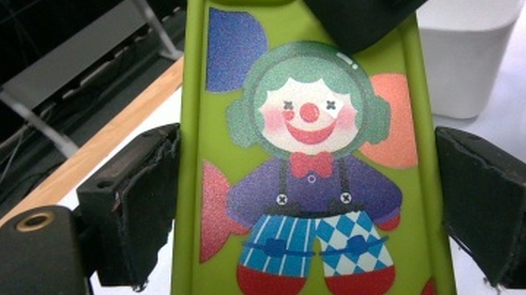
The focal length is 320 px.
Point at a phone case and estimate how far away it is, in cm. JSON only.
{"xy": [309, 231], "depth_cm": 8.0}
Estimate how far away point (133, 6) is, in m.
1.629
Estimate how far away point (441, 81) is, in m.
0.249
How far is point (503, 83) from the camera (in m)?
0.285
